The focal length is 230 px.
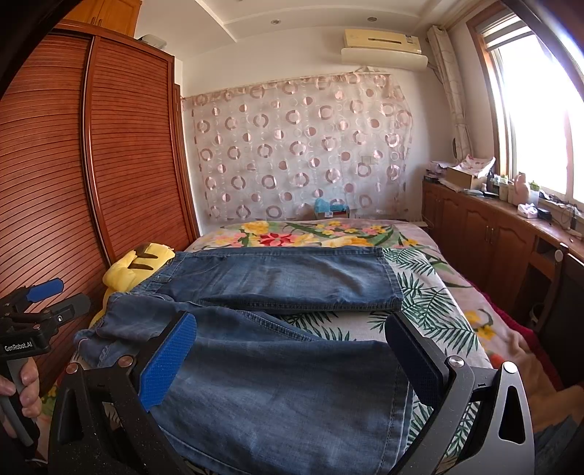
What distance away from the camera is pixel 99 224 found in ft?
2.254

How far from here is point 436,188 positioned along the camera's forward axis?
1641mm

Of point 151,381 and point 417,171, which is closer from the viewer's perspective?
point 151,381

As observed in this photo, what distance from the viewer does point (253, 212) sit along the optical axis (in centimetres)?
227.8

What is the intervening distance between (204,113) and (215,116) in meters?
0.155

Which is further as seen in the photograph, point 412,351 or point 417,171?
point 417,171

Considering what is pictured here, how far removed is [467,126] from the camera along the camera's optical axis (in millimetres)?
1289

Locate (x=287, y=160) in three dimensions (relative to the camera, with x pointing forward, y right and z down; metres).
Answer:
(2.043, -0.031, -0.860)

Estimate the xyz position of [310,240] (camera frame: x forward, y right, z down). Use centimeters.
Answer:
(112.7, 9.6, -5.0)

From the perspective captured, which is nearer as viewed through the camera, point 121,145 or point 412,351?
point 412,351

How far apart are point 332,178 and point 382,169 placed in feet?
1.592

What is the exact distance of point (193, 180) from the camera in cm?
224.5

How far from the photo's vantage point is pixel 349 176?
6.583ft

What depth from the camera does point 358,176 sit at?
198.4 centimetres

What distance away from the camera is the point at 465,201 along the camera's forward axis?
47.87 inches

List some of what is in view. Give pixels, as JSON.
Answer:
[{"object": "bed", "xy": [438, 292]}]

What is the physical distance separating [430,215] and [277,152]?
5.113ft

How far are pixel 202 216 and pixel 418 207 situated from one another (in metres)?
2.289
